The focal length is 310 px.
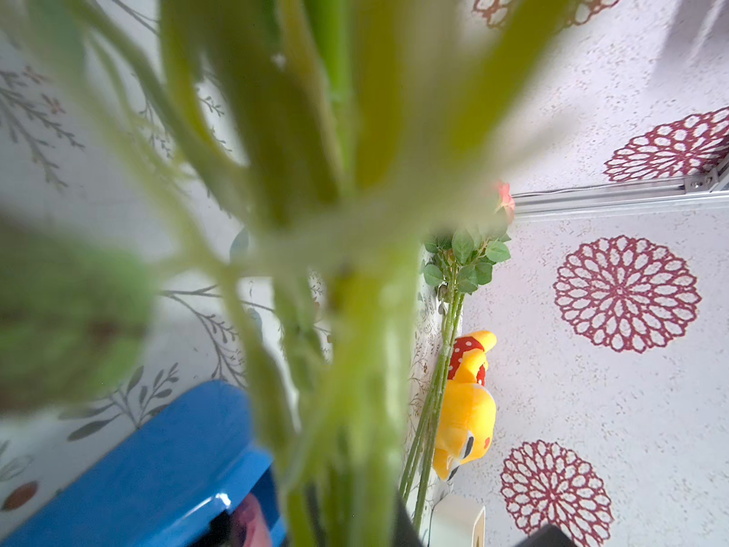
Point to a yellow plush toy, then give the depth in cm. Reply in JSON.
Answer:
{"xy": [466, 416], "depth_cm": 40.1}

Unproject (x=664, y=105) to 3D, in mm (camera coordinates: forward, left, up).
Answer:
(425, -409, 216)

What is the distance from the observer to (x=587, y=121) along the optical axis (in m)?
0.47

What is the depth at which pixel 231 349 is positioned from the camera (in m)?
0.15

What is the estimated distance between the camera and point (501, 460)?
61.2 centimetres

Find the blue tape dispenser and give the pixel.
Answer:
[168,474]

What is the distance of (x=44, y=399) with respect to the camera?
0.09m

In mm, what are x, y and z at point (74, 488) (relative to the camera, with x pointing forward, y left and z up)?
(95, 92, -64)

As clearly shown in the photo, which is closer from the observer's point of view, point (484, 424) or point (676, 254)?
point (484, 424)

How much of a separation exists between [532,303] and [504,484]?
0.34 meters

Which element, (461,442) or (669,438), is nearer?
(461,442)

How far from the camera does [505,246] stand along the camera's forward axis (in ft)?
1.51

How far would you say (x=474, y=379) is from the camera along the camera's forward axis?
451mm

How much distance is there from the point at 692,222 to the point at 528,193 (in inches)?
10.64

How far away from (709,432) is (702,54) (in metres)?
0.51

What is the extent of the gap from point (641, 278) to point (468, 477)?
1.602 feet

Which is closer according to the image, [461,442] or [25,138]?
[25,138]

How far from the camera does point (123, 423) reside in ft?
0.36

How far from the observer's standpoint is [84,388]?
3.90 inches
